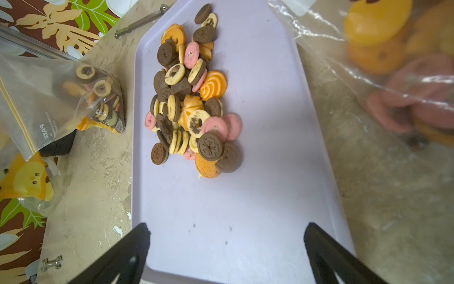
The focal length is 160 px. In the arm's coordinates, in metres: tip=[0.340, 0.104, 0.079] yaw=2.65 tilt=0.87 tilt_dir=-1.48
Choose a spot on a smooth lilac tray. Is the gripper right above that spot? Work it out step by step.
Smooth lilac tray: pixel (245, 209)
Going straight down, the gripper lands at: (264, 214)
Gap right in the image ≈ -0.019 m
Gap up in the image ≈ 0.002 m
Image right, in the arm's axes = (cos(yaw), sin(yaw)) = (cos(2.65), sin(2.65)) = (-0.882, 0.472)
Image up, in the arm's axes = (-sin(yaw), cos(yaw)) = (-0.472, -0.882)
Move = gap right × image right + gap up × image up = -0.019 × (-0.882, 0.472) + 0.002 × (-0.472, -0.882) = (0.016, -0.011) m
New position = tip + move = (0.340, 0.104) + (0.016, -0.011) = (0.356, 0.093) m
Length of the move = √(0.016² + (-0.011)²) = 0.019 m
Lined up (within 0.02 m)? 0.019 < 0.02, so yes
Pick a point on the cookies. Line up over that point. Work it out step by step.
Cookies: pixel (191, 98)
Going straight down, the gripper lands at: (264, 214)
Gap right in the image ≈ -0.079 m
Gap up in the image ≈ 0.120 m
Image right, in the arm's axes = (cos(yaw), sin(yaw)) = (cos(2.65), sin(2.65)) = (-0.882, 0.472)
Image up, in the arm's axes = (-sin(yaw), cos(yaw)) = (-0.472, -0.882)
Move = gap right × image right + gap up × image up = -0.079 × (-0.882, 0.472) + 0.120 × (-0.472, -0.882) = (0.013, -0.143) m
New position = tip + move = (0.340, 0.104) + (0.013, -0.143) = (0.353, -0.039) m
Length of the move = √(0.013² + (-0.143)²) = 0.144 m
Lined up already (within 0.02 m)? 0.144 ≥ 0.02, so no
